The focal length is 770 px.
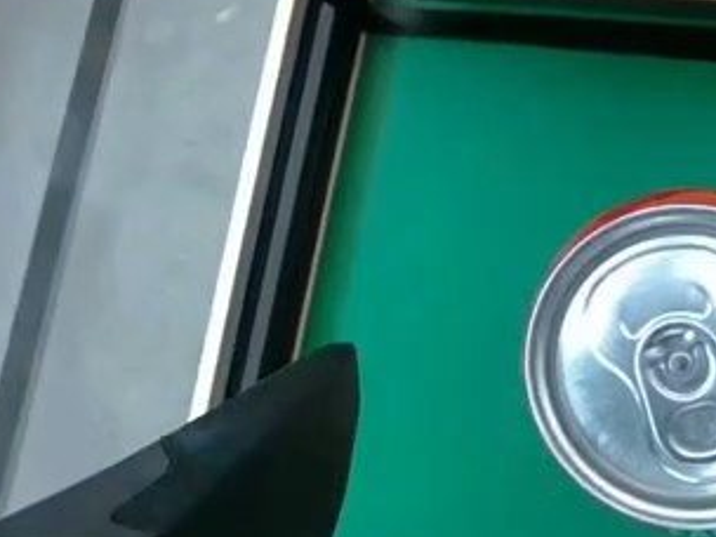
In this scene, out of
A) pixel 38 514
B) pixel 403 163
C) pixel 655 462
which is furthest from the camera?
pixel 403 163

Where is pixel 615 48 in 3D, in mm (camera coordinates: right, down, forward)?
(88, -76, 248)

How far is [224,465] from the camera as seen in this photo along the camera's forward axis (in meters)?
0.07

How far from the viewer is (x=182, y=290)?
1.41 metres

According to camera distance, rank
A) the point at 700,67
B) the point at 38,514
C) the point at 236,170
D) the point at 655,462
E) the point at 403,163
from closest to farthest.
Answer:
the point at 38,514, the point at 655,462, the point at 700,67, the point at 403,163, the point at 236,170

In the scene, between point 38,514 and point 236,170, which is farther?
point 236,170

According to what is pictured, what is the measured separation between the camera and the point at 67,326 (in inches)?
60.42

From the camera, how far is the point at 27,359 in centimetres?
157.6

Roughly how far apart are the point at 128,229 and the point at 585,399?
143.1cm

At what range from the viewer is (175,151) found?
1446 millimetres

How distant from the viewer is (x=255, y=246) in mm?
293

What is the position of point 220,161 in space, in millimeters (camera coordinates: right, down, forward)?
(-231, -188, 1394)

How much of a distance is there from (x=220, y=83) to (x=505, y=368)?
1238 mm

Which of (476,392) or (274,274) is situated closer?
(476,392)

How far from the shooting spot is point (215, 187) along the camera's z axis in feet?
4.57

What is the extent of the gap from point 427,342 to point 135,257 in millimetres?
1266

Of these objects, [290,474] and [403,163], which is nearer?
[290,474]

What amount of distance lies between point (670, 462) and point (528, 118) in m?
0.17

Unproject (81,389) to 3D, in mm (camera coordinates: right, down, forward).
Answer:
(-488, 218, 1506)

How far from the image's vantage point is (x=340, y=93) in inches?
11.53

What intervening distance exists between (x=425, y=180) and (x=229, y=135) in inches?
45.40

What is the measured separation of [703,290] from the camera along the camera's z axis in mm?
117
